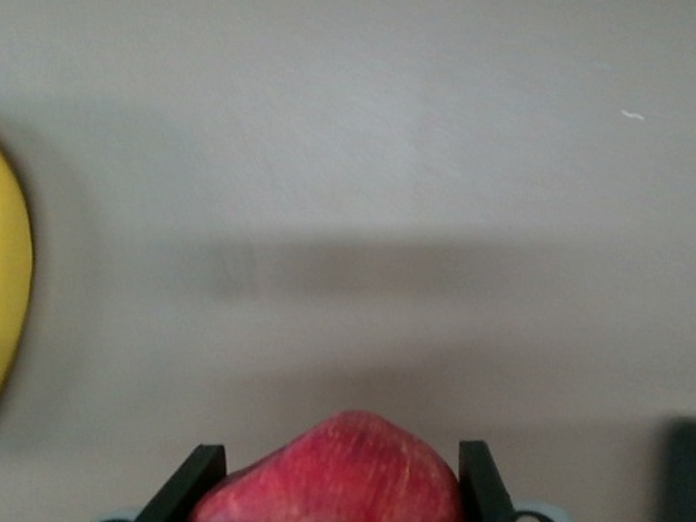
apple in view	1
